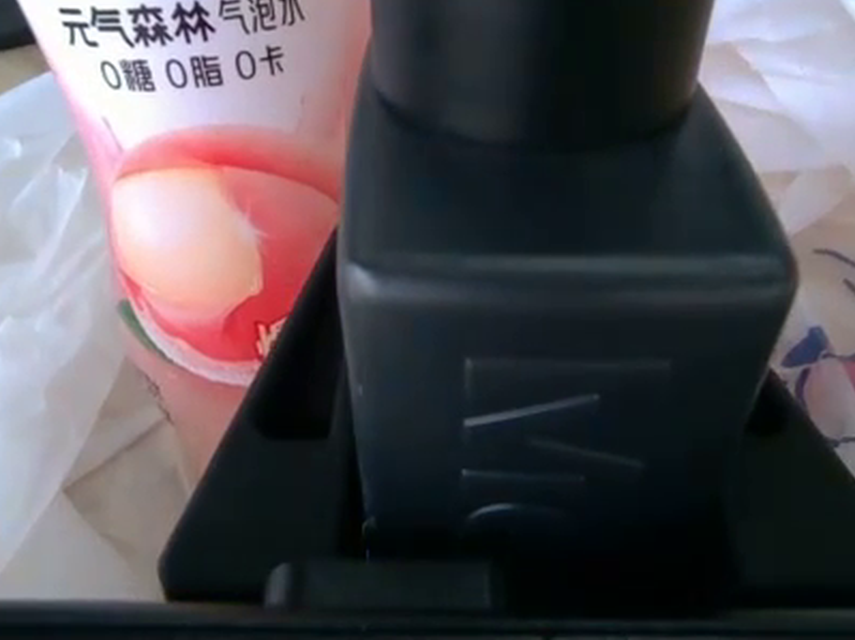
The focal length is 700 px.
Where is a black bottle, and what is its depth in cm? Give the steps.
Position in the image: (568, 266)
Opposite edges: (343, 220), (776, 220)
Apparent span = 776 - 343 = 433 px
Physical span ~ 3.8 cm
Distance from the camera = focal length * physical span / apparent span = 700 * 3.8 / 433 = 6.1 cm
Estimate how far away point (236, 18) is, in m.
0.096
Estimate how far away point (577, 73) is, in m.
0.062
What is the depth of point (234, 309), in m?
0.118
